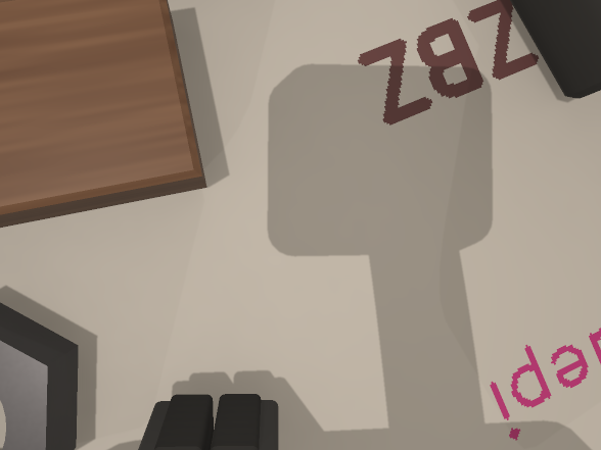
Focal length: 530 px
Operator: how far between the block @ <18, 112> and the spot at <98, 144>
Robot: 13 mm
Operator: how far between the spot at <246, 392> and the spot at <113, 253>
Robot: 37 mm
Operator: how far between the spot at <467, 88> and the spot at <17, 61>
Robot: 83 mm
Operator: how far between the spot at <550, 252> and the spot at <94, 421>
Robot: 96 mm
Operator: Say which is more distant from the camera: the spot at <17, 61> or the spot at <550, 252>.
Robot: The spot at <550, 252>
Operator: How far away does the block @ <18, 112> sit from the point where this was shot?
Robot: 79 mm
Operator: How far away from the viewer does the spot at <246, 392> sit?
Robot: 102 mm
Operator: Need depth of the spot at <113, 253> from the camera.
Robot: 100 mm
